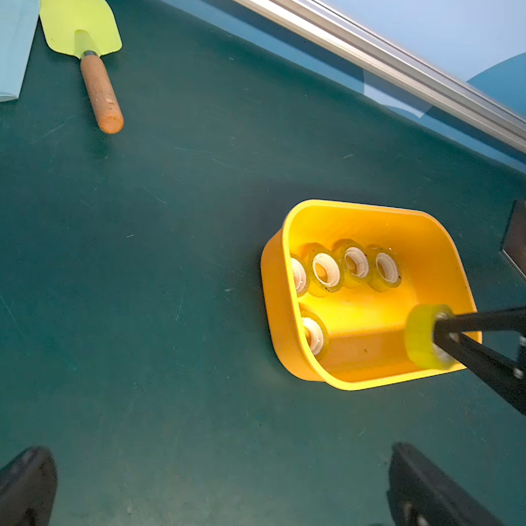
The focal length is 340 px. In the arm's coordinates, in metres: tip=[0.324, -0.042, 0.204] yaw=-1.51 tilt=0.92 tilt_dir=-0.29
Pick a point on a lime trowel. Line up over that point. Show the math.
Lime trowel: at (81, 31)
Spot straight below the gripper: (121, 412)
Error right in the image ≈ -0.073 m
Error up in the image ≈ 0.326 m
Image right, in the arm's axes = (cos(yaw), sin(yaw)) = (cos(-1.51), sin(-1.51)) = (0.061, -0.998)
Image up, in the arm's axes = (-sin(yaw), cos(yaw)) = (0.998, 0.061)
Move = error right × image right + error up × image up = -0.073 × (0.061, -0.998) + 0.326 × (0.998, 0.061) = (0.321, 0.093) m
Target = tip + move = (0.324, -0.042) + (0.321, 0.093) = (0.645, 0.051) m
Length of the move = √(0.321² + 0.093²) = 0.334 m
Lined up to begin with (within 0.02 m)? 0.334 ≥ 0.02, so no
